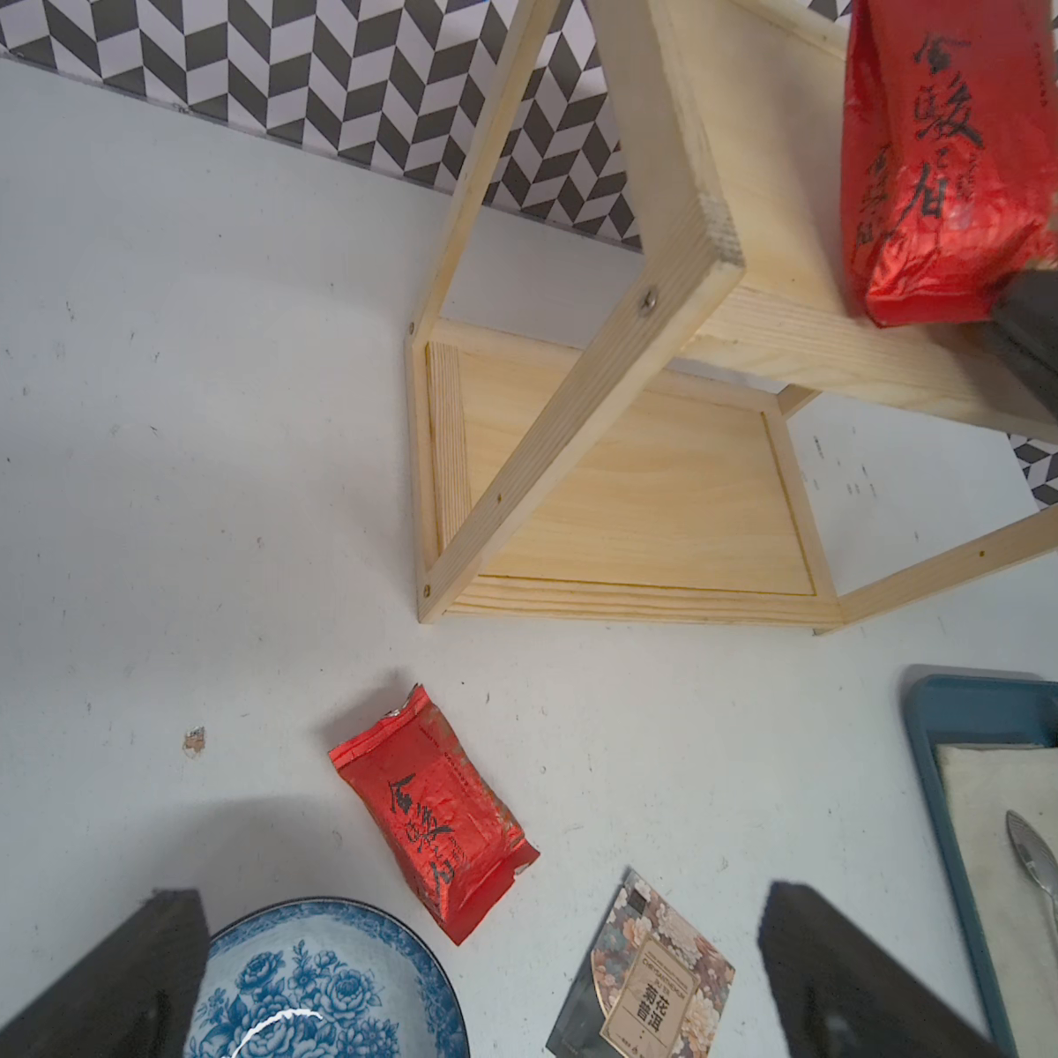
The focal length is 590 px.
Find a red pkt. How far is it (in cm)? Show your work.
Position in the image: (454, 831)
Endpoints: (392, 847), (484, 783)
Span in pixels = sqrt((484 - 392)^2 + (847 - 783)^2) = 112 px
Real span: about 5.0 cm
Depth = focal length * real span / span in pixels = 590 * 5.0 / 112 = 26.3 cm
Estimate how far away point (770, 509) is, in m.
0.430
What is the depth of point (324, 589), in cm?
31.4
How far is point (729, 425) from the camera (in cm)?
44.6
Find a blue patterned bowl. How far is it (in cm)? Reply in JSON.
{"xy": [325, 982], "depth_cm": 24.6}
